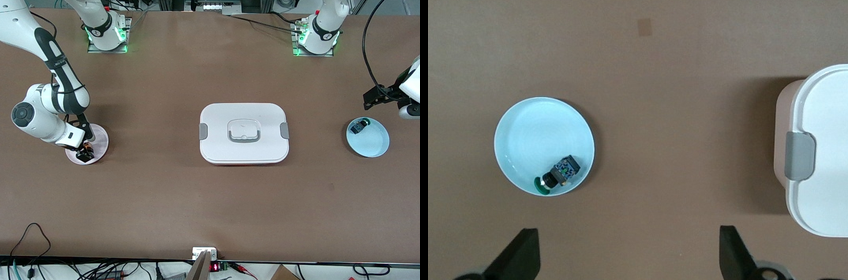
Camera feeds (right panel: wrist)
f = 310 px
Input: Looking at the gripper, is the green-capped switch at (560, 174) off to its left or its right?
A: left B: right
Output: A
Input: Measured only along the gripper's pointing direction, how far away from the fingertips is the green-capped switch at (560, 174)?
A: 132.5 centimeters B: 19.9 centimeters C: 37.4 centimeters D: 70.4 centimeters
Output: C
